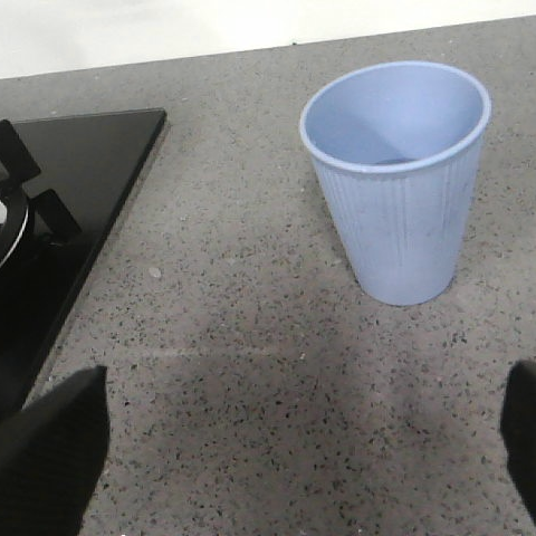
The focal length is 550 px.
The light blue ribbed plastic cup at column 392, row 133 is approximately 7.4 centimeters in width.
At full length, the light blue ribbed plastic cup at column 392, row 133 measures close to 11.3 centimeters.
